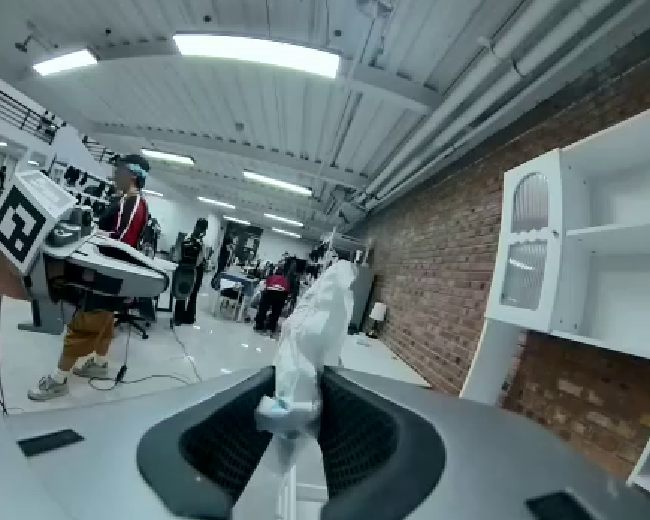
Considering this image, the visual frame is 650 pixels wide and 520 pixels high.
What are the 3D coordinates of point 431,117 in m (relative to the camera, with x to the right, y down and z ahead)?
(0.807, -1.039, 1.459)

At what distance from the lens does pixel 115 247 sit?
0.653 feet

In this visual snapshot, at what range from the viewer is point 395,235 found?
2817 mm

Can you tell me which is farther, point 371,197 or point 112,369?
point 371,197

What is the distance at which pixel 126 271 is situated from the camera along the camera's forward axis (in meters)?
0.179

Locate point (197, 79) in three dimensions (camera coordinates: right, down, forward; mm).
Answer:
(-1328, -1997, 1835)

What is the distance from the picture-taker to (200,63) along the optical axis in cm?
159.8

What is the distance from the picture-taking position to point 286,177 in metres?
3.839

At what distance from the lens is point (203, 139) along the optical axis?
10.111 feet

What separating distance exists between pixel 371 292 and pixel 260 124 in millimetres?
2677

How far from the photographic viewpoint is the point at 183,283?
2572mm

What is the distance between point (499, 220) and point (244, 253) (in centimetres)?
441.0

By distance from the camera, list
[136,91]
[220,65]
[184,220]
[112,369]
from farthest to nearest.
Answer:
1. [184,220]
2. [136,91]
3. [220,65]
4. [112,369]

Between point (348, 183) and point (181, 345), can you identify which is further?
point (348, 183)

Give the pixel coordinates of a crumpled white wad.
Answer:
(307, 316)

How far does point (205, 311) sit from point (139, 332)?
160.1cm

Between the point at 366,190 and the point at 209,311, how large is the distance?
3272 mm

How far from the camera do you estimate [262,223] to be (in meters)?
4.620
